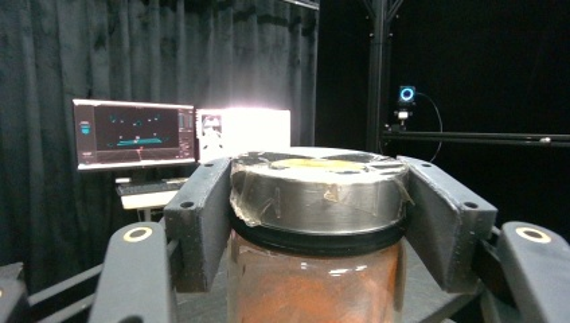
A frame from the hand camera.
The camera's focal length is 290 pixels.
Estimate the monitor near (133, 135)'s real width, not how big it looks in the image. [cm] Leave out the unit.
33
Find the distance between the metal lid near (309, 191) and the camera. [cm] Leave out the unit.
7
Kindly provide the distance between the metal lid near (309, 191) and the monitor near (133, 135). [cm] Leave out the unit.
162
